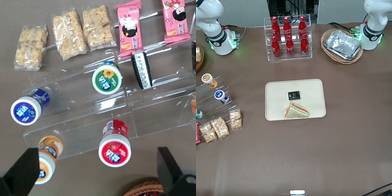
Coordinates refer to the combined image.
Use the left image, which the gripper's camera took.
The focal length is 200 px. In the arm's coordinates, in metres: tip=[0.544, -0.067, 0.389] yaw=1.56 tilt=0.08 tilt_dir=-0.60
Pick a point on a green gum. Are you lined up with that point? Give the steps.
Green gum: pixel (107, 79)
Where the gripper would land: (113, 84)
Gap right in the image ≈ -0.012 m
Gap up in the image ≈ 0.009 m
Image right, in the arm's axes = (cos(yaw), sin(yaw)) = (cos(1.56), sin(1.56)) = (0.011, 1.000)
Image up, in the arm's axes = (-sin(yaw), cos(yaw)) = (-1.000, 0.011)
Move = gap right * image right + gap up * image up = -0.012 * (0.011, 1.000) + 0.009 * (-1.000, 0.011) = (-0.009, -0.012) m
Goal = tip + move = (0.544, -0.067) + (-0.009, -0.012) = (0.535, -0.079) m
Distance to move = sqrt((-0.009)^2 + (-0.012)^2) = 0.015 m
Lined up (within 0.02 m)? 0.015 < 0.02, so yes
